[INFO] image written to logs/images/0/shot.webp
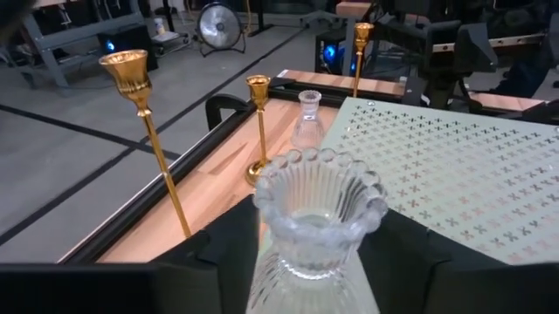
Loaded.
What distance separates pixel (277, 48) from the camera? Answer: 392 centimeters.
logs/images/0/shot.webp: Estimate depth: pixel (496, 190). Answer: 22 centimeters.
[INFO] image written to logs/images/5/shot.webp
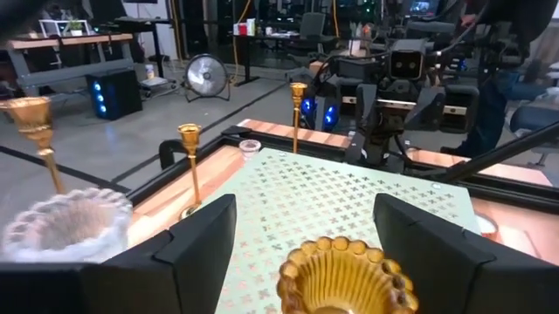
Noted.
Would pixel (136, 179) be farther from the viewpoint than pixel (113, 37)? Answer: Nope.
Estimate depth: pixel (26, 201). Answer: 186 centimeters.
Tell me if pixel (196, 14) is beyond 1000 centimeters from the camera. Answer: Nope.
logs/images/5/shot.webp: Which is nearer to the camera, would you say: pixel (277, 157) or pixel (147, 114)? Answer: Pixel (277, 157).
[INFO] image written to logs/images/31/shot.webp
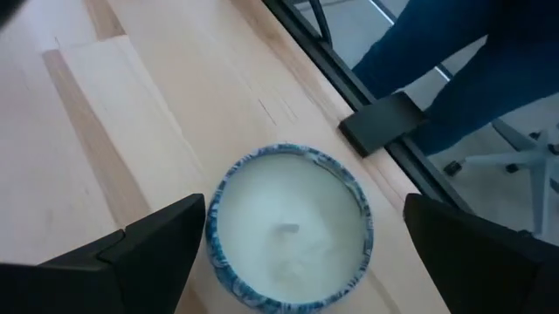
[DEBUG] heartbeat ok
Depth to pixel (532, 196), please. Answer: 138 centimeters.
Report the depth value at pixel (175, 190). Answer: 14 centimeters.
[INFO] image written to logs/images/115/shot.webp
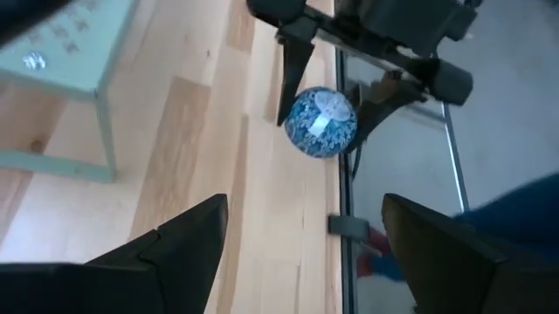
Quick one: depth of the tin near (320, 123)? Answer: 23 centimeters.
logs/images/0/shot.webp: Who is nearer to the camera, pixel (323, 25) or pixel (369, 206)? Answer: Pixel (369, 206).
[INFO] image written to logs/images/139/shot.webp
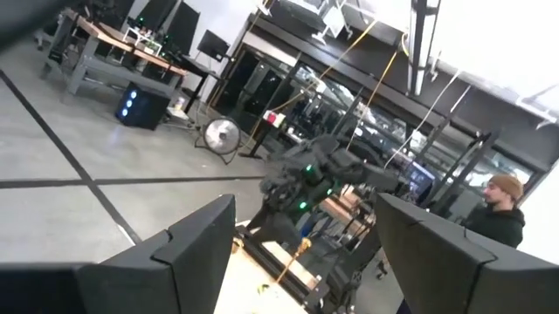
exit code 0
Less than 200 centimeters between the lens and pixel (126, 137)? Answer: Nope.
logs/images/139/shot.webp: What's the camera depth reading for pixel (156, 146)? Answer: 339 centimeters.
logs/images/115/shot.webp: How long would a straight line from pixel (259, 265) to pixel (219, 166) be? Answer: 13 centimeters.
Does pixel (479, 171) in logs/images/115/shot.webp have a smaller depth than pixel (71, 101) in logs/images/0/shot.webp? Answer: Yep.
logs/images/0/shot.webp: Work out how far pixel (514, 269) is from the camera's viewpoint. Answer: 4 centimeters.
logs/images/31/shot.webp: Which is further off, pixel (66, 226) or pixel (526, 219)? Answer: Pixel (526, 219).
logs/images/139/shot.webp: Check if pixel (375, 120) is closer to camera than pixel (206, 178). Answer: Nope.
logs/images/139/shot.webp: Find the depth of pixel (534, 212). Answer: 336 centimeters.
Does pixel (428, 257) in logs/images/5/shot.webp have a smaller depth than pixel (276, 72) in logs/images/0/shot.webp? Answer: Yep.
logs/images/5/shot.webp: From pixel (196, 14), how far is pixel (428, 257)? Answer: 554 centimeters.
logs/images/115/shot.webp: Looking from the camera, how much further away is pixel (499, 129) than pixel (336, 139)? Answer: 181 centimeters.
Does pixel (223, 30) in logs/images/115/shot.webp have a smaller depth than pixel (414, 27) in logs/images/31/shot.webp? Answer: Yep.
